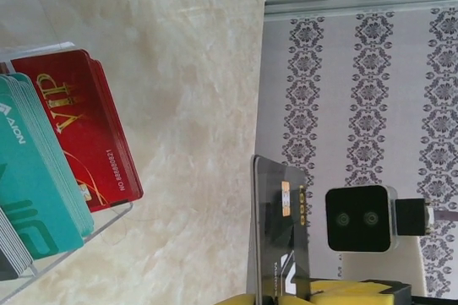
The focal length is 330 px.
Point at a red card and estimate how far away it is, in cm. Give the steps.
Pixel: (70, 82)
Opposite edges: (51, 54), (129, 200)
Size in pixels = √((129 − 51)² + (200 − 54)²) = 166 px
Real size ≈ 8.7 cm
Depth = focal length × real size ÷ size in pixels = 330 × 8.7 ÷ 166 = 17.3 cm
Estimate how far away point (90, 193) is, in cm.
19.2
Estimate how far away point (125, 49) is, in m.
0.289
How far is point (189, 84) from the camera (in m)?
0.397
